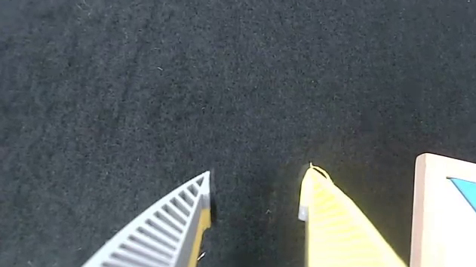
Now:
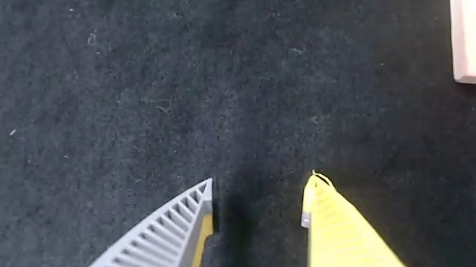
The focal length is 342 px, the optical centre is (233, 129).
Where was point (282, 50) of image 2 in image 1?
out of view
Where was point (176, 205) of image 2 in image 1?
on the gripper
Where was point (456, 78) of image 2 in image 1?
out of view
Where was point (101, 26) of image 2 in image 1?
out of view
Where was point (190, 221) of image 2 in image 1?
on the gripper
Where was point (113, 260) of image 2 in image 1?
on the gripper
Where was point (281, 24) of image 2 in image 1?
out of view
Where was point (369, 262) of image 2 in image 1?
on the gripper
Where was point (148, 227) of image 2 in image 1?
on the gripper
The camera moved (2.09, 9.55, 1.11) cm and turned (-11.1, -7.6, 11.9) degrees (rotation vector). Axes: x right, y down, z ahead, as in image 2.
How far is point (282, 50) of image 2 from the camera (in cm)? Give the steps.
Same point in image 1: out of view, so can't triangulate
Depth ≈ 14.2 cm
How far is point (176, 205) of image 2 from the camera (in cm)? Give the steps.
Same point in image 1: it moves with the camera, so can't triangulate
Depth ≈ 11.0 cm
